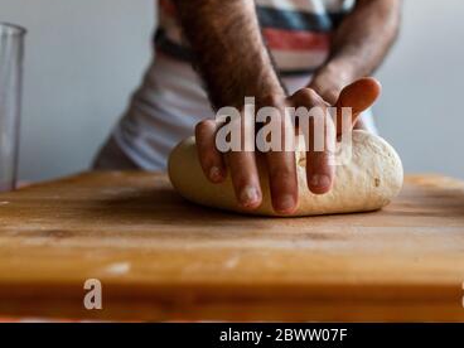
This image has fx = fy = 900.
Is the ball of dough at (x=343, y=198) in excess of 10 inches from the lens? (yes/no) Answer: yes
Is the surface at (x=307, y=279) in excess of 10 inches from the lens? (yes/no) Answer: yes
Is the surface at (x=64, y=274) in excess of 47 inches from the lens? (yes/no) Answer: no
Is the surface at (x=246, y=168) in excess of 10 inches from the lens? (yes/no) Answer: yes
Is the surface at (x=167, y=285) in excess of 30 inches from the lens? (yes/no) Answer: no
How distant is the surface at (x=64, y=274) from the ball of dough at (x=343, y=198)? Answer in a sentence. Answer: The actual distance between the ball of dough at (x=343, y=198) and the surface at (x=64, y=274) is close to 0.297 metres.
